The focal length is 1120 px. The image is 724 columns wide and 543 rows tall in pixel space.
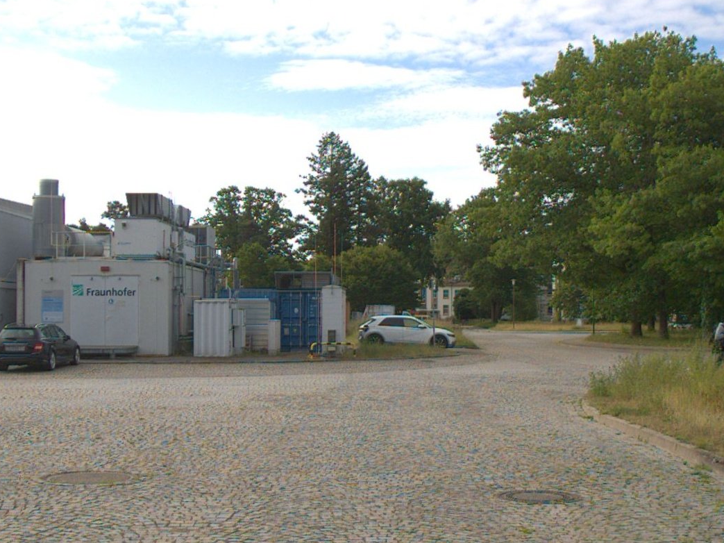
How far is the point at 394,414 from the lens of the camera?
1898 centimetres

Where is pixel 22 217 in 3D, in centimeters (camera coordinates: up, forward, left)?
(207, 4533, 1376)

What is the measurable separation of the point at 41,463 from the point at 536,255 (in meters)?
57.8

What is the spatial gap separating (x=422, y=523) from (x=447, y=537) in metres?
0.62

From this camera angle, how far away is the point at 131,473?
11.1m

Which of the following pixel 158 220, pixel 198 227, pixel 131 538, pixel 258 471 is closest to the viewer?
pixel 131 538

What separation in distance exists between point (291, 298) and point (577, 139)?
2057 cm

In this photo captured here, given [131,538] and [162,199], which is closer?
[131,538]

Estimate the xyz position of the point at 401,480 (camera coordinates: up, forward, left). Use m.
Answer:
(-1.96, 11.03, -0.39)

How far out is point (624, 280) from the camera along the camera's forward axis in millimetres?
69460

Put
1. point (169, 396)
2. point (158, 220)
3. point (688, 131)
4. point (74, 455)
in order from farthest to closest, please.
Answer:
point (688, 131) → point (158, 220) → point (169, 396) → point (74, 455)

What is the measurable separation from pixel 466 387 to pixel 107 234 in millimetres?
20111

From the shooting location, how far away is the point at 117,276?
42515mm

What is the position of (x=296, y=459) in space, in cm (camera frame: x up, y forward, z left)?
(-204, 1272, 74)

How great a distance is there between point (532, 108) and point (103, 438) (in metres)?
59.3

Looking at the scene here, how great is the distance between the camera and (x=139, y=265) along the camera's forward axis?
4247 cm

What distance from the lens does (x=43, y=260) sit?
143ft

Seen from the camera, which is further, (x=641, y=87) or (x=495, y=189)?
(x=495, y=189)

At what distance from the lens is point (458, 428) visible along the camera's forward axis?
16.5 m

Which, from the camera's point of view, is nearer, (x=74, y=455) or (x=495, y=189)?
(x=74, y=455)

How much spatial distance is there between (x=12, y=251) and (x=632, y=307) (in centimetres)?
3554

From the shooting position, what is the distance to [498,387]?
27233 mm

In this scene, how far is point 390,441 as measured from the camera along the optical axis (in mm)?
14419
